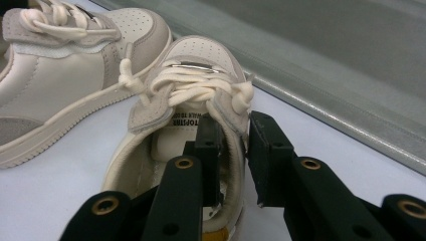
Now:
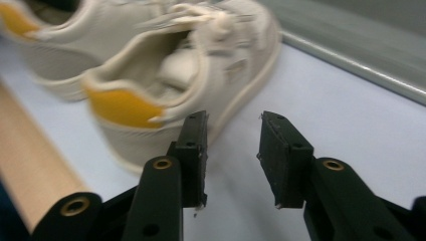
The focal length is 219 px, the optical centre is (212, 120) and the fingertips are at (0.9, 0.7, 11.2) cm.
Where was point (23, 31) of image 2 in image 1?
out of view
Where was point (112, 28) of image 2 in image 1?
[51, 86]
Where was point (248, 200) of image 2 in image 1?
out of view
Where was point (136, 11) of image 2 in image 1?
[85, 61]
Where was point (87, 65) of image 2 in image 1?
[23, 130]
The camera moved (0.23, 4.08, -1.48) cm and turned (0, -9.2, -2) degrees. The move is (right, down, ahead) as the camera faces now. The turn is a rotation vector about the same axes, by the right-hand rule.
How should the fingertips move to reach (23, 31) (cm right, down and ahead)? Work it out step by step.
Same point in image 1: out of view, so can't triangulate
Depth ≈ 12.8 cm
Right of the camera = (x - centre x) × depth / focal length = (23 - 212) × 12.8 / 219 = -11.0 cm
Down from the camera = (y - centre y) × depth / focal length = (31 - 120) × 12.8 / 219 = -5.2 cm
Offset = (right, down, depth) - fingertips = (-11.0, -5.2, 12.8) - (0.9, 0.7, 11.2) = (-11.9, -5.9, 1.6) cm
If I closed now, would that point be between the fingertips? no
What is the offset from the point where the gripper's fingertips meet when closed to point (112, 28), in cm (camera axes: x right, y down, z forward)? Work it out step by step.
Same point in image 1: (51, 86)
Lens distortion: small
Corrected for the turn = (51, 86) rotated by (0, 9.2, 2) degrees = (101, 85)
Disparity in y = 85 - 28 = 57 px
Pixels from centre = 85 - 120 = -35 px
Depth = (focal length × move down - pixels from centre × move ahead) / disparity = (219 × 4.08 - (-35) × (-1.48)) / 57 = (893.52 - 51.8) / 57 = 841.72 / 57 = 14.8 cm
Right of the camera ≈ -6.9 cm
Down from the camera ≈ -6.3 cm
Offset = (right, down, depth) - fingertips = (-6.9, -6.3, 14.8) - (0.9, 0.7, 11.2) = (-7.8, -7.0, 3.6) cm
If I closed now, would that point be between the fingertips? no
